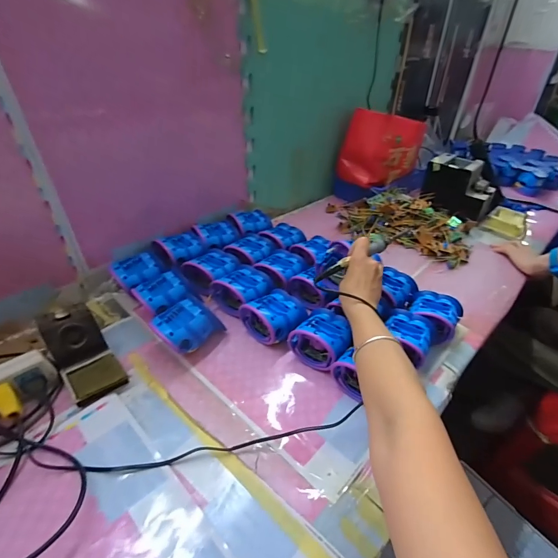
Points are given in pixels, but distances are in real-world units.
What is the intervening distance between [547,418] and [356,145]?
87.7 cm

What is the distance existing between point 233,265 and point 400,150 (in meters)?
0.617

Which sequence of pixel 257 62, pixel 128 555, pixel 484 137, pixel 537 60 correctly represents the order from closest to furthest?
1. pixel 128 555
2. pixel 257 62
3. pixel 537 60
4. pixel 484 137

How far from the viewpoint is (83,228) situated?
2.109 ft

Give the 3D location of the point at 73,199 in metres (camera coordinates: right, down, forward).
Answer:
(-0.333, -0.127, 0.617)

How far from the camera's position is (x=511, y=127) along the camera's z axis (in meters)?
1.607

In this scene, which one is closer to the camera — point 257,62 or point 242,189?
point 257,62

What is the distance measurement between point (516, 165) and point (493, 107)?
663 millimetres

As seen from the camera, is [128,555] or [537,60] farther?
[537,60]

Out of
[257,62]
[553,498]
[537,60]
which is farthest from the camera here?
[537,60]

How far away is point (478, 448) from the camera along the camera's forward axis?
1008mm

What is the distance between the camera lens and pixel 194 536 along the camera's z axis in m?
0.369

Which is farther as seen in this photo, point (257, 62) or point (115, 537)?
point (257, 62)

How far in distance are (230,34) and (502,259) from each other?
2.461 feet

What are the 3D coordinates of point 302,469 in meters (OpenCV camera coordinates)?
(0.031, 0.243, 0.426)

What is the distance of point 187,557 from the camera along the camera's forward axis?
35.3cm

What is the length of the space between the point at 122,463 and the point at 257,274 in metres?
0.352

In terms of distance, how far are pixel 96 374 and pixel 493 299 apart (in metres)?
0.726

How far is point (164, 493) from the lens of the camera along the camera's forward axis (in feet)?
1.328

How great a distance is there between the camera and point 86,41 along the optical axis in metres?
0.552

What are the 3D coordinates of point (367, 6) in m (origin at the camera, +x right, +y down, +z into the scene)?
(0.225, -0.673, 0.888)

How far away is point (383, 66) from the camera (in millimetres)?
1007

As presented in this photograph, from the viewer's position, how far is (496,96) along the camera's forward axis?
1587mm
